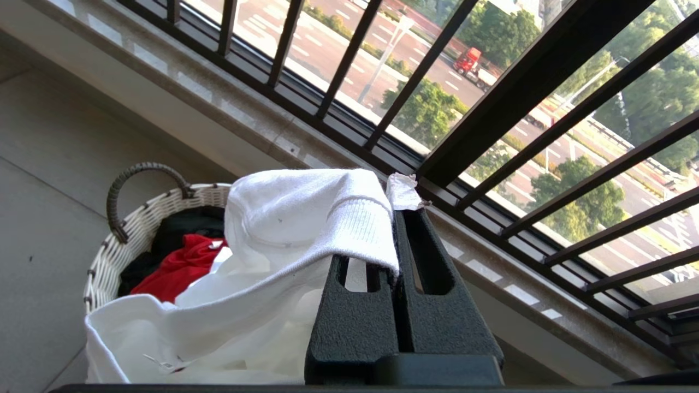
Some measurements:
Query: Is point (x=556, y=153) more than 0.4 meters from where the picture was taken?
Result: Yes.
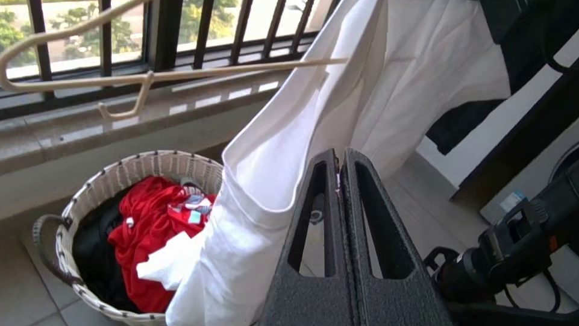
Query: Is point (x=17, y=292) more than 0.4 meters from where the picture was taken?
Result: Yes.
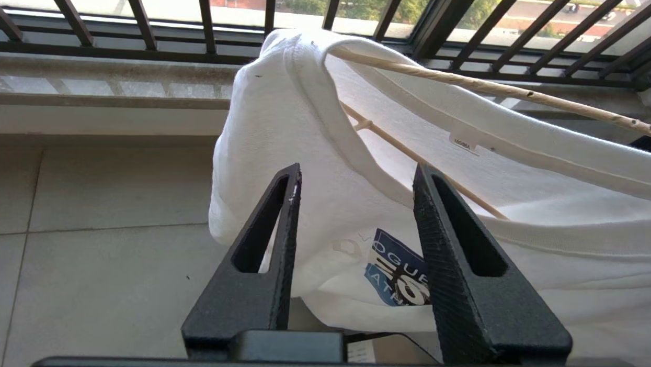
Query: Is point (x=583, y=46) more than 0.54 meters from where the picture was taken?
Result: Yes.
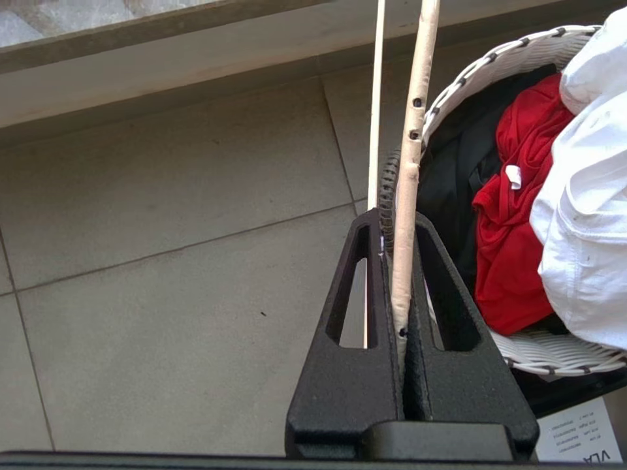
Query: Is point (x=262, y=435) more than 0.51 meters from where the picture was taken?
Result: Yes.
